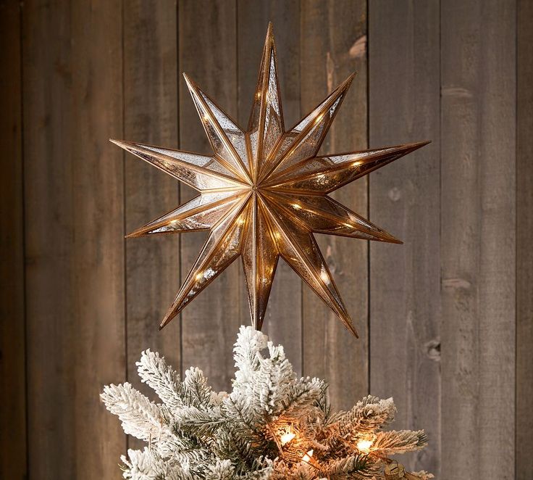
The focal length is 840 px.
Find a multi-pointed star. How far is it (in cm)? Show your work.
Position in the image: (266, 194)
Edge pixels: (161, 327), (353, 75)
Size in the image = √((353 − 161)² + (327 − 75)²) = 317 px
Actual size ≈ 36.0 cm
Depth = focal length × actual size / size in the image = 840 × 36.0 / 317 = 95.4 cm
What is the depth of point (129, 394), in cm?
94.6
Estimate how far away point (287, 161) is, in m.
0.946
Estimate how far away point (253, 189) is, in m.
0.925
